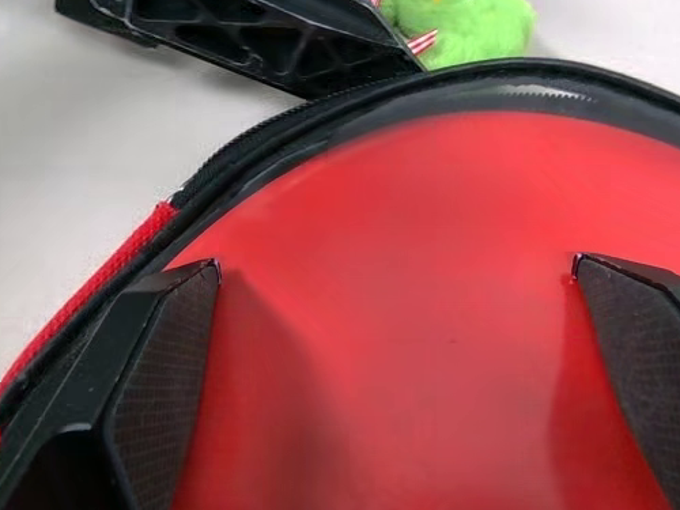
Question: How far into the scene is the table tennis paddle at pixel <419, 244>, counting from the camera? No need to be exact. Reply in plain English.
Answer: From the lens, the table tennis paddle at pixel <419, 244> is about 11 cm away.

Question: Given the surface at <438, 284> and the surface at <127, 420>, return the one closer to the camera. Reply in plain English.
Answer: Out of the surface at <438, 284> and the surface at <127, 420>, closest to the camera is the surface at <127, 420>.

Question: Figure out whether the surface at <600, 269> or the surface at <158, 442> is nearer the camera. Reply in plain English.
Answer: The nearer to the camera, of the surface at <158, 442> and the surface at <600, 269>, is the surface at <158, 442>.

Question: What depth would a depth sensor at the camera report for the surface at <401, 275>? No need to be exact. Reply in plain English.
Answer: The z-distance from the camera to the surface at <401, 275> is 11 cm.

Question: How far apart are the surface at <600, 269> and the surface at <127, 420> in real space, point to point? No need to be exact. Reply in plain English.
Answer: The Euclidean distance from the surface at <600, 269> to the surface at <127, 420> measures 8 cm.

